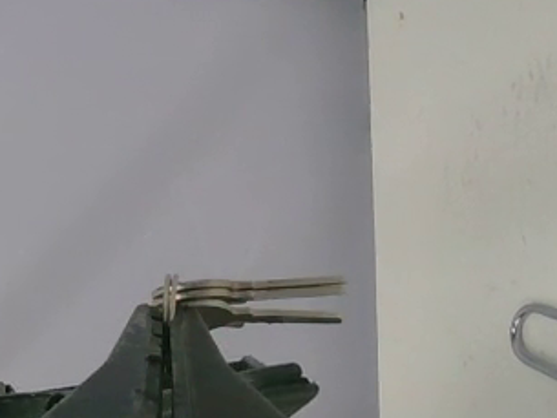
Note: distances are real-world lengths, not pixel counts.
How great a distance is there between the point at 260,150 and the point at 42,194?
10.44 inches

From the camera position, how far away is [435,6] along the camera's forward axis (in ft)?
2.341

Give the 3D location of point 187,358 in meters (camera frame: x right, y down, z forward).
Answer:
(-0.014, 0.023, 0.109)

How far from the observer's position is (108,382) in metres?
0.097

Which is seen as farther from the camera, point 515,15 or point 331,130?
point 331,130

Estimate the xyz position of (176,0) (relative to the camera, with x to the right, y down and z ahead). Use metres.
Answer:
(-0.126, -0.253, 0.868)

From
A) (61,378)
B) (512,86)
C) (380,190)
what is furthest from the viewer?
(380,190)

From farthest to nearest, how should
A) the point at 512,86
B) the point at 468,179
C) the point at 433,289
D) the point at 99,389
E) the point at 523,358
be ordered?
the point at 433,289, the point at 468,179, the point at 512,86, the point at 523,358, the point at 99,389

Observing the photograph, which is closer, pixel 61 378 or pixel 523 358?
pixel 523 358

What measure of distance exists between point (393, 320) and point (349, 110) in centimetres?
29.3

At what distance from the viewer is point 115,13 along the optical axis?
840 millimetres

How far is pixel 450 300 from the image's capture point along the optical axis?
0.661 meters

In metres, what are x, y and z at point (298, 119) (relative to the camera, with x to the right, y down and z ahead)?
(0.022, -0.110, 0.896)

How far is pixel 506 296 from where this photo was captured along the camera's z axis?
587mm

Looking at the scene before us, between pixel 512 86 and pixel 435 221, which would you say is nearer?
pixel 512 86

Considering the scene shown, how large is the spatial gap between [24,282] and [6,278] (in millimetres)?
20

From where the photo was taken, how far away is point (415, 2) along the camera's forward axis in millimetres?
752

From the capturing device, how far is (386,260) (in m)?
0.776

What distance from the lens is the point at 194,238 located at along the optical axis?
0.825 m

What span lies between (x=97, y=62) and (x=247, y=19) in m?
0.198

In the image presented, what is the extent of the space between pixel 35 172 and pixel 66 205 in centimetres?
5.1

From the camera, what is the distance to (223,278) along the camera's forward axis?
2.718 feet

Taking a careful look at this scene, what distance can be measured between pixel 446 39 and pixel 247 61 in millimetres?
275
